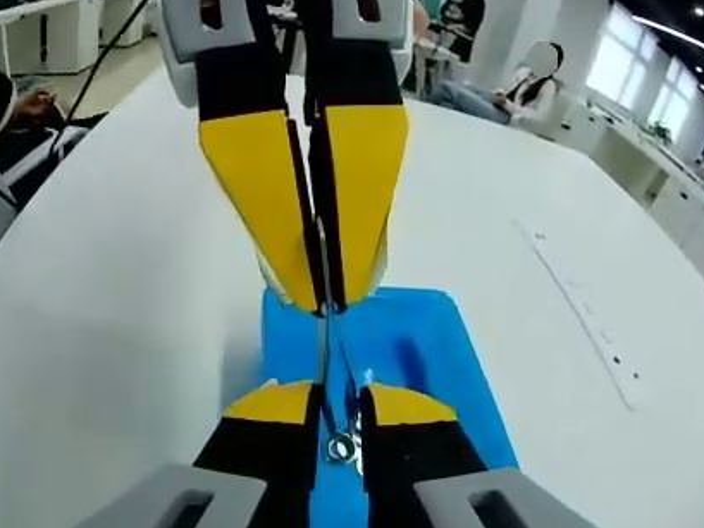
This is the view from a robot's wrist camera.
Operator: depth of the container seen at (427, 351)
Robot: 244 millimetres
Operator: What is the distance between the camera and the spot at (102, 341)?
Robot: 193 millimetres
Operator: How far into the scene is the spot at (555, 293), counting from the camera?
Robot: 362 millimetres
